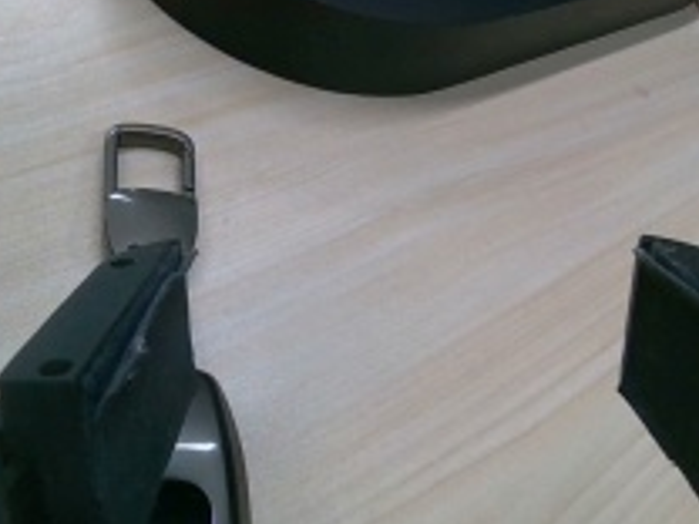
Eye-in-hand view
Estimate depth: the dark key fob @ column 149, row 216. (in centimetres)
16.2
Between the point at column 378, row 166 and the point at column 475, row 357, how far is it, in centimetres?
5.9
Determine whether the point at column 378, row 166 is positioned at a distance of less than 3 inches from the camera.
No.
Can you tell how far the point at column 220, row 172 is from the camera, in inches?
7.2
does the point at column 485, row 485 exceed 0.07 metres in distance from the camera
Yes.
